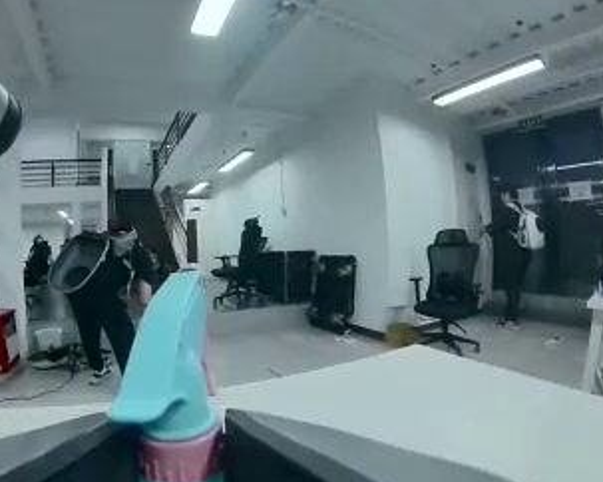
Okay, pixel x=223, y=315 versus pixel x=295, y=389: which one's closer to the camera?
pixel x=295, y=389

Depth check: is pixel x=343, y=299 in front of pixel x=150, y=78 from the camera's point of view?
no

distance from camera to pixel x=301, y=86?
roughly 3.44 m

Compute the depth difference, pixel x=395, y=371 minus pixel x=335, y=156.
roughly -3.30 m

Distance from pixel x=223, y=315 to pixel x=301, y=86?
roughly 2.79 m

